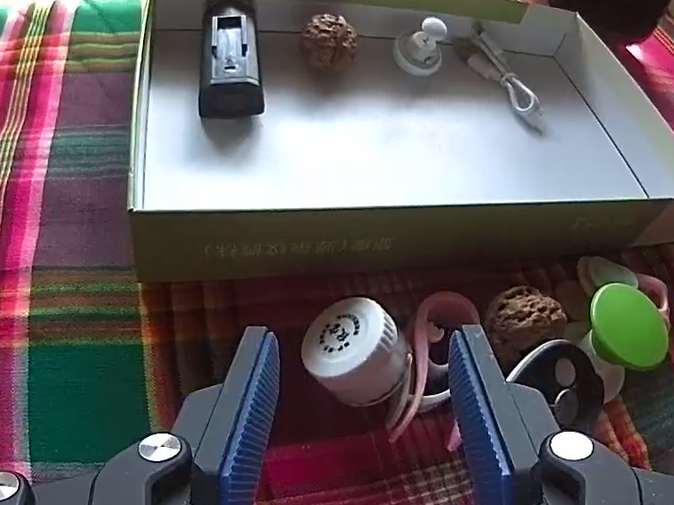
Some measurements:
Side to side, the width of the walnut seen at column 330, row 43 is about 2.5 cm.
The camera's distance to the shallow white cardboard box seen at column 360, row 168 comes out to 22.0 cm.
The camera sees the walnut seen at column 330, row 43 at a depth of 23.8 cm.
